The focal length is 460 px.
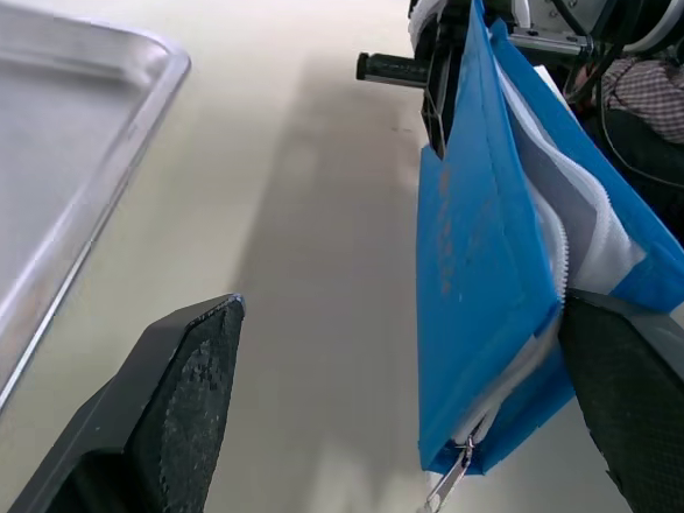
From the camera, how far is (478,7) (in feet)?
0.570

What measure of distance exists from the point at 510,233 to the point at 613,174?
26 mm

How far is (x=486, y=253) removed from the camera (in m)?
0.104

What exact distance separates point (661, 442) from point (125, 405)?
7.5 centimetres

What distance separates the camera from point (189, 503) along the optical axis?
69 mm

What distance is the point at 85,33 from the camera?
10.78 inches

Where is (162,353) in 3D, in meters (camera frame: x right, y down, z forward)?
(-0.027, 0.015, 0.070)

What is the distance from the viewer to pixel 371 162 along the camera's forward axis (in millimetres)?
284

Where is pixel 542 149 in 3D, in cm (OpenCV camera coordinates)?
(4.8, -2.5, 10.7)

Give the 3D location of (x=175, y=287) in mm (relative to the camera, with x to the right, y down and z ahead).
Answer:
(-69, 13, 191)

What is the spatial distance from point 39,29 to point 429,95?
0.763 feet

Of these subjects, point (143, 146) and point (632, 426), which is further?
point (143, 146)

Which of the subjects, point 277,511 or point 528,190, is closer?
point 528,190

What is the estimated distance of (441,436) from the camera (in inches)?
4.22

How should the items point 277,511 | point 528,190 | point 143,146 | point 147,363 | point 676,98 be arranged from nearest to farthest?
point 147,363 → point 528,190 → point 277,511 → point 143,146 → point 676,98

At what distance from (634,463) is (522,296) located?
3.1cm

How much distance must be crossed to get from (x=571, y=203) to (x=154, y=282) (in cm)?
16.0

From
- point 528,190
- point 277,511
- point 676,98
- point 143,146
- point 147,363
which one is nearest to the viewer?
point 147,363

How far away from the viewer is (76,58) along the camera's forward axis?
0.279 m

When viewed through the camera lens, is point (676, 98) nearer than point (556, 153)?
No

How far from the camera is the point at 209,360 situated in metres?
0.082

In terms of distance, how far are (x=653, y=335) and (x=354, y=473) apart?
0.370 feet

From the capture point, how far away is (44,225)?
0.195 m
